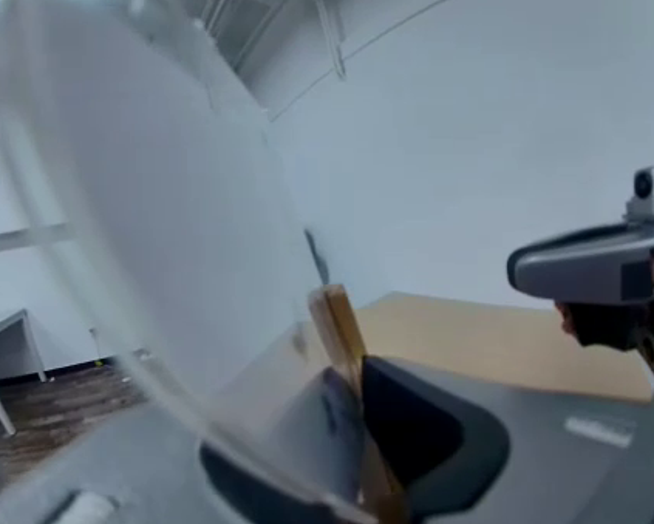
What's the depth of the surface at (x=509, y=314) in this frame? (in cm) ~70.8 cm
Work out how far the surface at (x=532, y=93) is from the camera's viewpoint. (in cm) ~51.7 cm
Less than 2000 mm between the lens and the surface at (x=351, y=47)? yep
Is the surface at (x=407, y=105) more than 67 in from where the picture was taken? nope
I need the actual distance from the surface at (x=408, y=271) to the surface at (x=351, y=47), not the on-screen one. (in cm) ~132.8 cm
